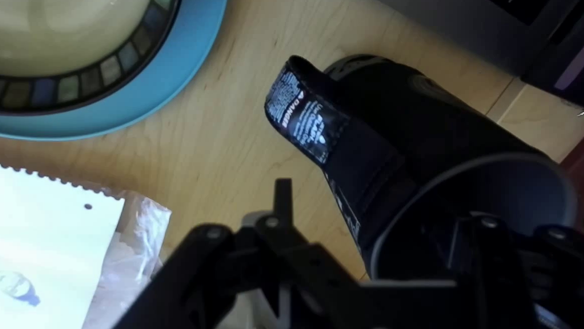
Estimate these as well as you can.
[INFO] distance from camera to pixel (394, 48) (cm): 30.3
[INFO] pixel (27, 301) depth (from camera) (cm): 32.9
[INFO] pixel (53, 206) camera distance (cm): 28.6
